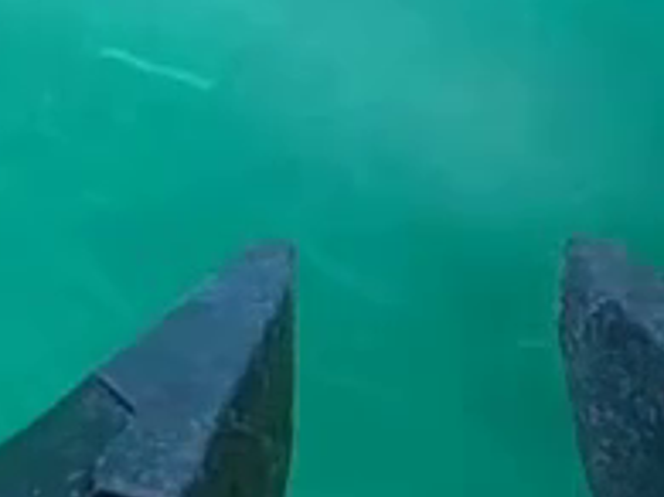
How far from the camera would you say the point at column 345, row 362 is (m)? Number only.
0.133
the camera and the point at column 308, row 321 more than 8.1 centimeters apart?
Yes
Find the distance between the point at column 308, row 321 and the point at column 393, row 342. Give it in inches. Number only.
0.4
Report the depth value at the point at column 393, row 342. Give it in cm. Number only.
13.0
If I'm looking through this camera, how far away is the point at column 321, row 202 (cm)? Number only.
13.3
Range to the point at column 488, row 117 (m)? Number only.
0.124
